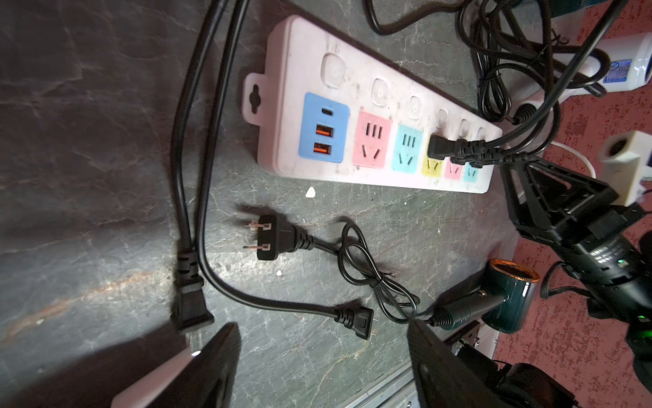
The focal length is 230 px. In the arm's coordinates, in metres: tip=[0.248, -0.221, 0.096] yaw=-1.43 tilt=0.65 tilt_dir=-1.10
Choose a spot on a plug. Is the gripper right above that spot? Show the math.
Plug: at (282, 237)
Spot straight below the gripper: (260, 259)
Error right in the image ≈ 0.015 m
Error up in the image ≈ 0.012 m
Image right, in the arm's axes = (cos(yaw), sin(yaw)) = (cos(-1.43), sin(-1.43)) = (0.140, -0.990)
Image up, in the arm's axes = (-sin(yaw), cos(yaw)) = (0.990, 0.140)
Move = error right × image right + error up × image up = 0.015 × (0.140, -0.990) + 0.012 × (0.990, 0.140) = (0.014, -0.013) m
New position = tip + move = (0.248, -0.221) + (0.014, -0.013) = (0.262, -0.234) m
Distance to move = √(0.014² + (-0.013)²) = 0.019 m
Lined up (within 0.02 m)? 0.019 < 0.02, so yes
